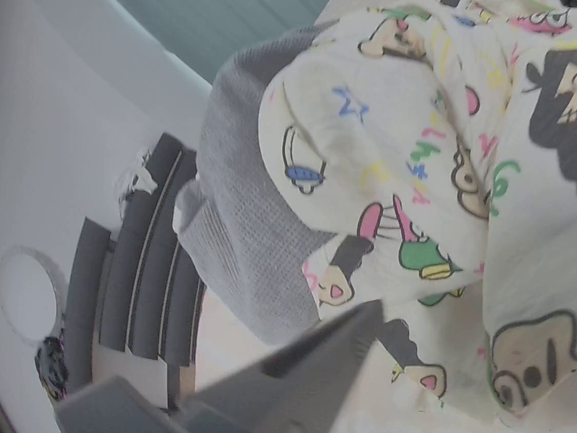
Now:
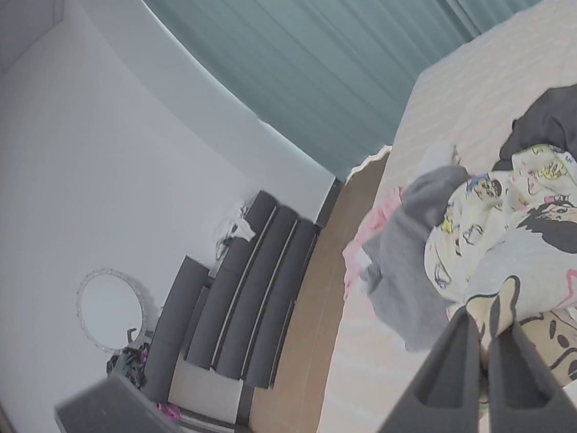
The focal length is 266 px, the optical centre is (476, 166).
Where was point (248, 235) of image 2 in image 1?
[150, 186]
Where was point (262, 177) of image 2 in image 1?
[164, 116]
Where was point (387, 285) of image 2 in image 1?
[207, 215]
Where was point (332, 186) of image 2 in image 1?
hidden
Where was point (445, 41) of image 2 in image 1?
out of view
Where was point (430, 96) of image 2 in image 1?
out of view
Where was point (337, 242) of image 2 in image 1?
hidden
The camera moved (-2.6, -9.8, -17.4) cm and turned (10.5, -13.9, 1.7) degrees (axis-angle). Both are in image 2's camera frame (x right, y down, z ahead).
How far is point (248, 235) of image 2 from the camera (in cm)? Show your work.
In image 1: (150, 186)
Lens distortion: too large to triangulate
Depth: about 133.6 cm
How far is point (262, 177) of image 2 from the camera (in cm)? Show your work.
In image 1: (164, 116)
Lens distortion: too large to triangulate
Depth: about 154.1 cm
